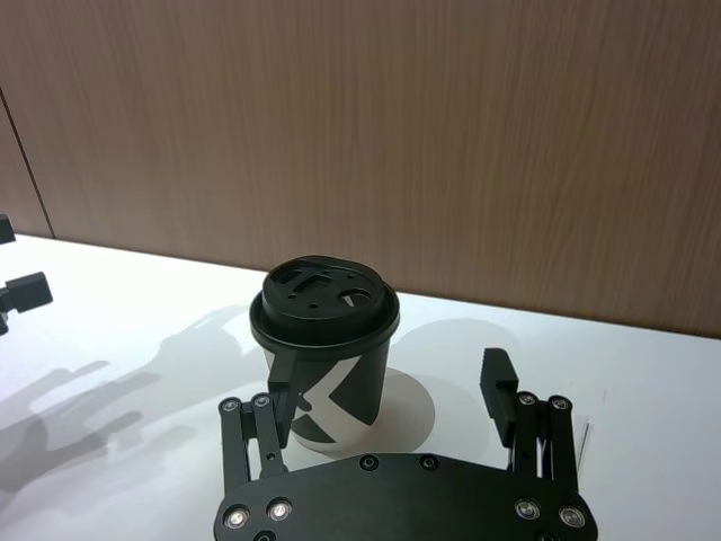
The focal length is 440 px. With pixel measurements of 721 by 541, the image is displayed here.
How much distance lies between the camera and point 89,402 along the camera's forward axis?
0.330 meters

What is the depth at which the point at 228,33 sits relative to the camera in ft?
1.304

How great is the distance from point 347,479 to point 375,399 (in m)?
0.171

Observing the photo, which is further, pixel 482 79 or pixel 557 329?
pixel 557 329

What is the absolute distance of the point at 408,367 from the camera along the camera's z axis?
0.360 metres

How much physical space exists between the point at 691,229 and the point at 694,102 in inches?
3.91

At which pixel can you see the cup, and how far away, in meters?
(327, 327), 0.235 meters

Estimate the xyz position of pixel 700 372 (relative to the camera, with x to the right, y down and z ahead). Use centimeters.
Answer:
(26.8, 8.1, 34.8)

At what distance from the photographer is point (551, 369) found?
35.5cm

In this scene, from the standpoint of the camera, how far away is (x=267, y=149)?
440 millimetres

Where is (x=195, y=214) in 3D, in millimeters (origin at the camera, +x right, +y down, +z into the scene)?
(-193, -64, 510)

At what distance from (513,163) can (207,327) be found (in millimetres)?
310

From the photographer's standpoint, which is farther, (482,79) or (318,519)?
(482,79)

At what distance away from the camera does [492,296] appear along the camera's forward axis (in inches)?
17.24

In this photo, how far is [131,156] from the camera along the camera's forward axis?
0.500 meters

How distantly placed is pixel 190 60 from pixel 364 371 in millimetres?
351

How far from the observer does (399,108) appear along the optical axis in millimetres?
381

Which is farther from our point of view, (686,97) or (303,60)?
(303,60)
